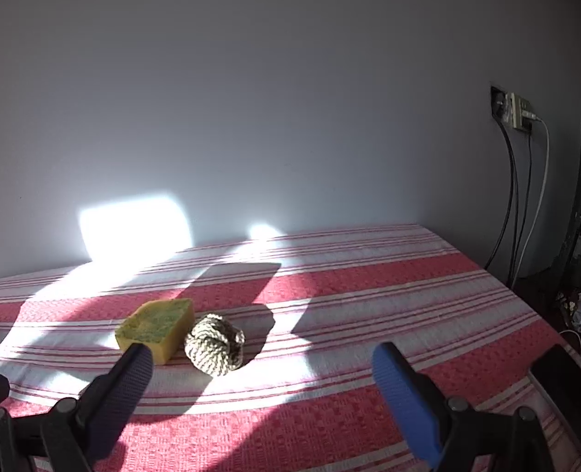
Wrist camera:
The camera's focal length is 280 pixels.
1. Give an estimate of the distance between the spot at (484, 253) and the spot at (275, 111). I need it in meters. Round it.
0.61
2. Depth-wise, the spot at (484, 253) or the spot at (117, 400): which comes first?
spot at (117, 400)
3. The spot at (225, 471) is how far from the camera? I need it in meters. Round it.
0.12
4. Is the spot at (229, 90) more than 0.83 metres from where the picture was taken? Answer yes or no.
No
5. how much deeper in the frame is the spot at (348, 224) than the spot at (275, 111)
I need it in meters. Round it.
0.09
